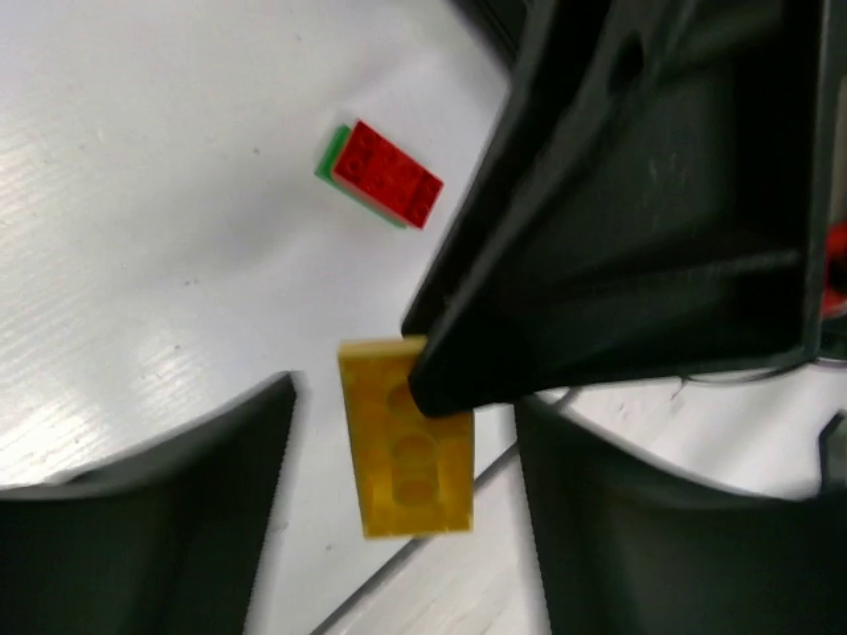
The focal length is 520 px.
how far from the green brick near [327, 156] are the gripper tips right now
187 mm
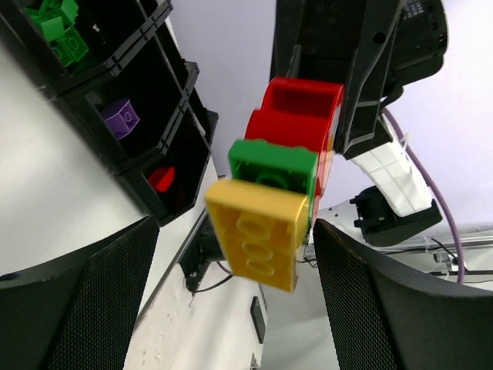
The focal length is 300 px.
how far from the yellow brick near [258, 231] are the gripper tips right now
46 mm
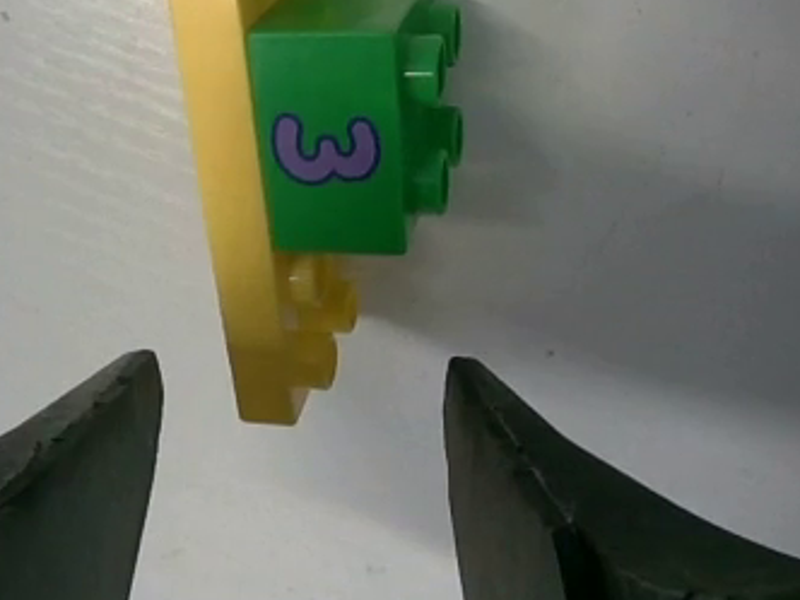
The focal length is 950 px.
how far from the yellow plate near [230, 73] are the gripper tips right now
52 mm
